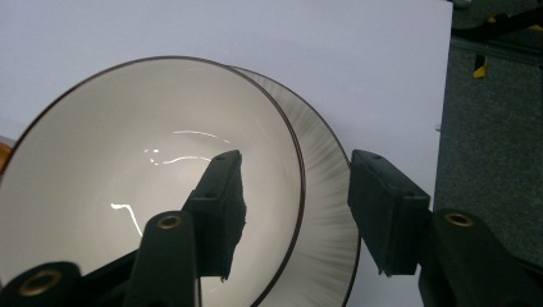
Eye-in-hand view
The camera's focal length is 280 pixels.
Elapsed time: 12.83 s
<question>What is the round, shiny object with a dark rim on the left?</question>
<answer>a bowl</answer>
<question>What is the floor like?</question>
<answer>dark grey carpet</answer>
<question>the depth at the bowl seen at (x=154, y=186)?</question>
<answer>The depth is 170 millimetres.</answer>
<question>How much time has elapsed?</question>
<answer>12.83 s</answer>
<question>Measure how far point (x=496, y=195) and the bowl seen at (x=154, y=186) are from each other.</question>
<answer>That's roughly 980 millimetres.</answer>
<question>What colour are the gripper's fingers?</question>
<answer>black</answer>
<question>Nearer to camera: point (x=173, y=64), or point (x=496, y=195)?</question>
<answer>Point (x=173, y=64) sits closer.</answer>
